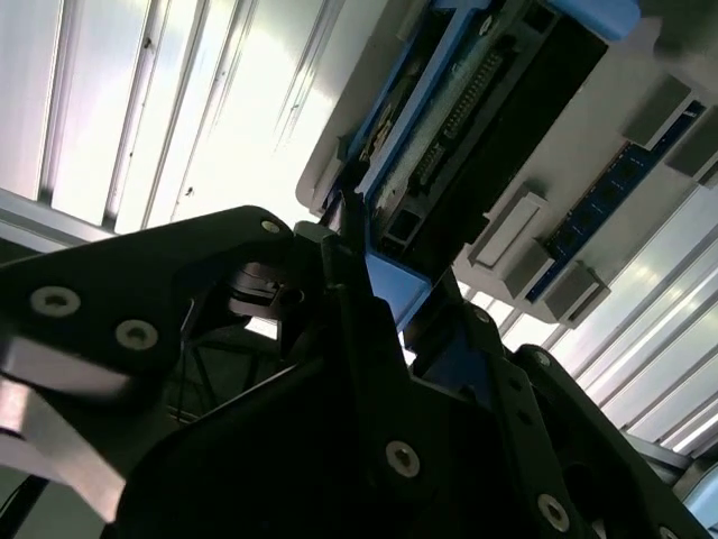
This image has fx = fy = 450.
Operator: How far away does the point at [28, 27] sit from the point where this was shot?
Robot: 0.229 meters.
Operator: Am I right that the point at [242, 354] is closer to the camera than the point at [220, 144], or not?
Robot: No.
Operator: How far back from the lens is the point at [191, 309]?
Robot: 0.095 meters.
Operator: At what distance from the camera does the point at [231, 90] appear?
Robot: 0.246 meters.
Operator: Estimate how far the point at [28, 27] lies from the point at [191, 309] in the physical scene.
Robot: 0.232 meters.
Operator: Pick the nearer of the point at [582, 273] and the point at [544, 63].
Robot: The point at [544, 63].
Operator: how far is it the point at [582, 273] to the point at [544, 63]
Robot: 0.226 meters.
